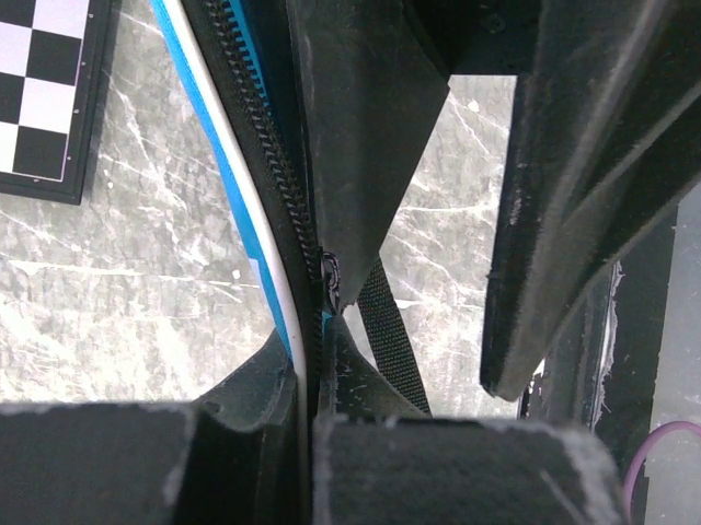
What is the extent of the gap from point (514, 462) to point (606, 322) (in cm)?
45.0

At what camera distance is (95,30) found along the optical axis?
34.5 cm

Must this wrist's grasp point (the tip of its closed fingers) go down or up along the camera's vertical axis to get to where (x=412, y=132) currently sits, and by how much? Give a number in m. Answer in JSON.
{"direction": "up", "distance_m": 0.054}

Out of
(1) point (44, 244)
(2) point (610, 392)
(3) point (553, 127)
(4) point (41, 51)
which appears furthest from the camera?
(2) point (610, 392)

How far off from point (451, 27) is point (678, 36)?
0.186ft

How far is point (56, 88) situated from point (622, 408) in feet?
1.770

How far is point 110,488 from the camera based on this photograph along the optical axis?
0.099 ft

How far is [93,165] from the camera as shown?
0.368m

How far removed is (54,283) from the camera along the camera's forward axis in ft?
1.209

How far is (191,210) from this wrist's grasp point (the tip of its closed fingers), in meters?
0.266

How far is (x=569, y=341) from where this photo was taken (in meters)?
0.424

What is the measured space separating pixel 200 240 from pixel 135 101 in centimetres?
12.1

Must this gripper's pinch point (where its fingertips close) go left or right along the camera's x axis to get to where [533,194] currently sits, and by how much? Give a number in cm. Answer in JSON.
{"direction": "right", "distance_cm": 3.7}

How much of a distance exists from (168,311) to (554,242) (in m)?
0.357

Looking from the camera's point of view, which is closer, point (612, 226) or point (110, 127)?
point (612, 226)

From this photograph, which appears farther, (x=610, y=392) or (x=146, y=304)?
(x=610, y=392)

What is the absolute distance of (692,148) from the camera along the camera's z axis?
9.3 centimetres

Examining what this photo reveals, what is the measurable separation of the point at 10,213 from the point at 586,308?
1.602 ft

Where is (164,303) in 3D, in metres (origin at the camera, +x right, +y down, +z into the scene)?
(-0.151, 0.033, 0.380)

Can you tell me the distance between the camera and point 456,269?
0.409m

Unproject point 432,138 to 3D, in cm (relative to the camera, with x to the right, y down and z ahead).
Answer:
(6.9, -10.5, 40.2)

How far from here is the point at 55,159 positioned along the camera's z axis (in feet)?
1.134

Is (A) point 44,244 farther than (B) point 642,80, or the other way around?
(A) point 44,244

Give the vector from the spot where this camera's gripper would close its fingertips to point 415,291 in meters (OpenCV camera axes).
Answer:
(0.065, 0.006, 0.257)

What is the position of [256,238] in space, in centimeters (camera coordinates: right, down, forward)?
(-1.9, -0.5, 9.5)

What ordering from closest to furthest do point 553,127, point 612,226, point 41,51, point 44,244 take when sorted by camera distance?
point 553,127 → point 612,226 → point 41,51 → point 44,244

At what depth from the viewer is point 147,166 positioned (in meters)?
0.374
